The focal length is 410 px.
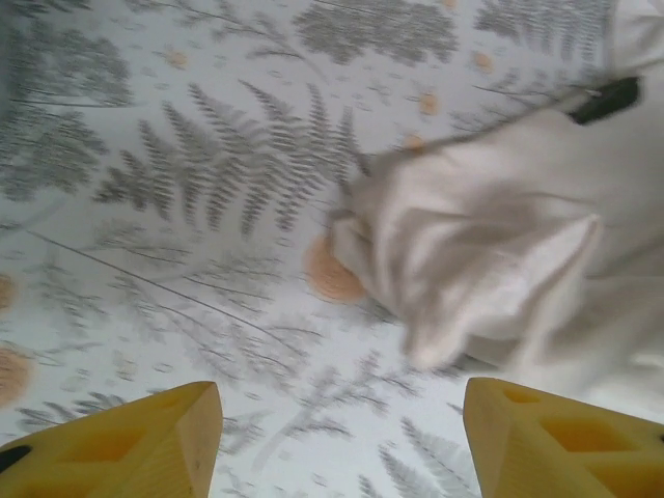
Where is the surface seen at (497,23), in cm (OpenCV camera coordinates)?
(12.6, -17.5, 31.0)

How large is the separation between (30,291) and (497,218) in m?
0.25

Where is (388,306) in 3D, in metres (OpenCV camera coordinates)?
(0.028, 0.030, 0.213)

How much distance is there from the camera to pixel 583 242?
0.20m

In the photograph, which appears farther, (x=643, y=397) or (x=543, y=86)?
(x=543, y=86)

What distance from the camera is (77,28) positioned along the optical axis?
232 mm

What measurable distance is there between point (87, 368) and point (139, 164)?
0.358ft

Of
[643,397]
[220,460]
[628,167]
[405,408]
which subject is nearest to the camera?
[220,460]

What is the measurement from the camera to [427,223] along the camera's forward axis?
22.1 cm

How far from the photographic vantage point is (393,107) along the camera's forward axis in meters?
0.27

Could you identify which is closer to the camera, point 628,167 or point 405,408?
point 405,408

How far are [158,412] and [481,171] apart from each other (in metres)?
0.25

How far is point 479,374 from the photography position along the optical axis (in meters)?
0.24

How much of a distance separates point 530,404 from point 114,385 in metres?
0.19

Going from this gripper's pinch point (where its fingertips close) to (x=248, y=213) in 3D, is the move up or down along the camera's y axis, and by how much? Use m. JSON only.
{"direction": "up", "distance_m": 0.055}

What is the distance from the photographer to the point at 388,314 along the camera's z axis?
0.23 meters

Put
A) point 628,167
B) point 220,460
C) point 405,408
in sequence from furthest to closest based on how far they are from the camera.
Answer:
point 628,167 > point 405,408 > point 220,460

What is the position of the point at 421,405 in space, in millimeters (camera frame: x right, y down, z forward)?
(49, 88, 227)

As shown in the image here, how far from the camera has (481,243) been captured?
0.20 m

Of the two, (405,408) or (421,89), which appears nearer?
(405,408)

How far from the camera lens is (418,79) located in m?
0.28

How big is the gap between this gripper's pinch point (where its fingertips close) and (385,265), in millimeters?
126

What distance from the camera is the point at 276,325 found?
0.22 metres

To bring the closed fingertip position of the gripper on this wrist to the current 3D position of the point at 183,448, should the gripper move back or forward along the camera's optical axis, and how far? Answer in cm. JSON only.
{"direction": "back", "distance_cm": 2.1}

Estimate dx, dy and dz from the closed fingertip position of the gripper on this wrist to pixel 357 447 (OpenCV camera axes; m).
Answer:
(0.010, 0.071, 0.120)

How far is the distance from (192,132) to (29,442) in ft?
0.65

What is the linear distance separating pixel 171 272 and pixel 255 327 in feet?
0.17
